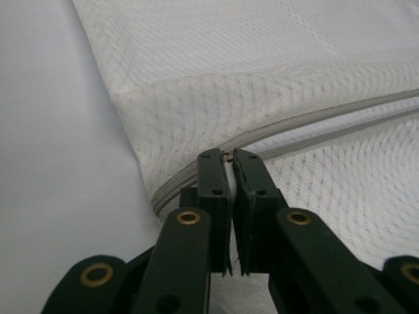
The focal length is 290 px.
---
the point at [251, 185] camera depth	8 cm
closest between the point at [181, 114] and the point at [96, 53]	the point at [181, 114]
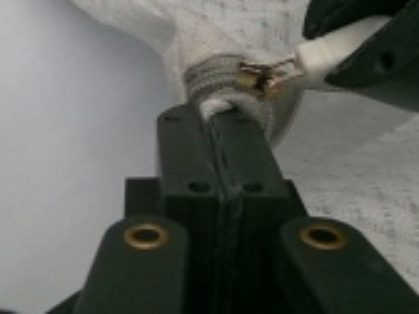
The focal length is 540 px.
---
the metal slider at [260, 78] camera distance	10 cm
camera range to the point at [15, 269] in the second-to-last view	10 cm
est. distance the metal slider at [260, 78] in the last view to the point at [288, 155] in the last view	8 cm
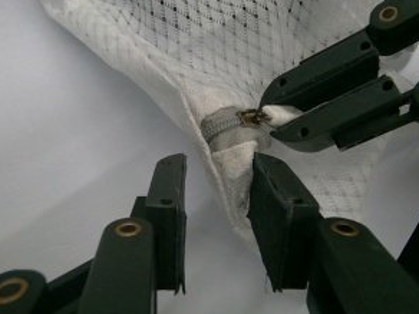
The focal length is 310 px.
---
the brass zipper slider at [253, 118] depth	10 cm
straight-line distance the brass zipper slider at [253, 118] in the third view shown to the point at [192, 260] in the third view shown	7 cm
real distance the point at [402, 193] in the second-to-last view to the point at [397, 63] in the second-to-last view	8 cm
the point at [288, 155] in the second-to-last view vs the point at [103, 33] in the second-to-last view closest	the point at [288, 155] in the second-to-last view
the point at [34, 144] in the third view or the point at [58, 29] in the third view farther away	the point at [58, 29] in the third view
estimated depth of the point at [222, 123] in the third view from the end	14 cm
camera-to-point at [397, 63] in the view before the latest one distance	9 cm
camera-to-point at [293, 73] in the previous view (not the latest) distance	9 cm
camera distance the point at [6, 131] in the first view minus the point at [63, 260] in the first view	3 cm
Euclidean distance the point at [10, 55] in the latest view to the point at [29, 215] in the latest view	10 cm
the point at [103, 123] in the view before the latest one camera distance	18 cm
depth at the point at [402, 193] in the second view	15 cm
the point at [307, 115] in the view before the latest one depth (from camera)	18 cm
